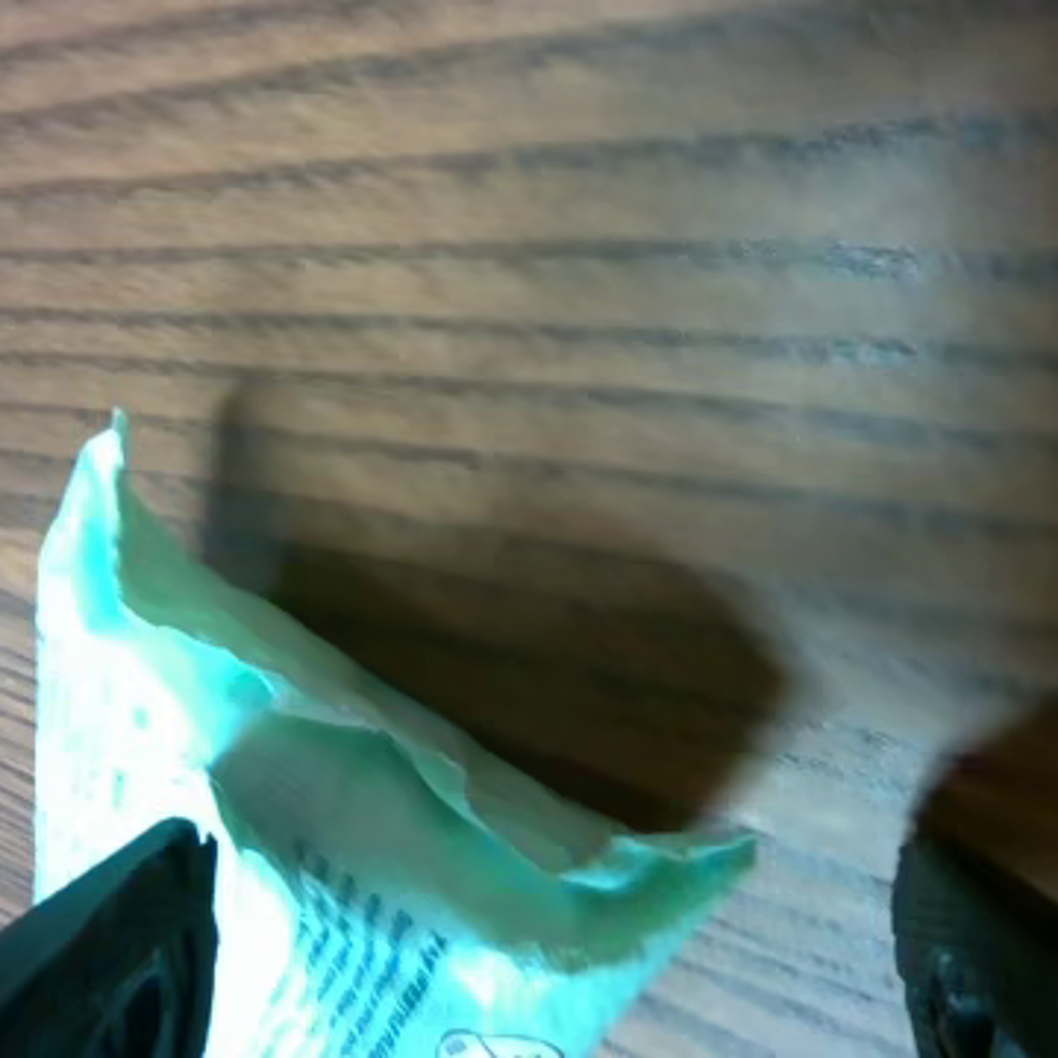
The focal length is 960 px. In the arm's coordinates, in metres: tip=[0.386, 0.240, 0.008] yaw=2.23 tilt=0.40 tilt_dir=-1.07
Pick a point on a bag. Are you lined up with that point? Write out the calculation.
Bag: pixel (454, 921)
Spot straight below the gripper: (577, 874)
Error right in the image ≈ -0.006 m
Error up in the image ≈ 0.003 m
Image right, in the arm's axes = (cos(yaw), sin(yaw)) = (cos(2.23), sin(2.23)) = (-0.612, 0.790)
Image up, in the arm's axes = (-sin(yaw), cos(yaw)) = (-0.790, -0.612)
Move = error right × image right + error up × image up = -0.006 × (-0.612, 0.790) + 0.003 × (-0.790, -0.612) = (0.001, -0.007) m
Target = tip + move = (0.386, 0.240) + (0.001, -0.007) = (0.387, 0.233) m
Length of the move = √(0.001² + (-0.007)²) = 0.007 m
Lined up (within 0.02 m)? 0.007 < 0.02, so yes
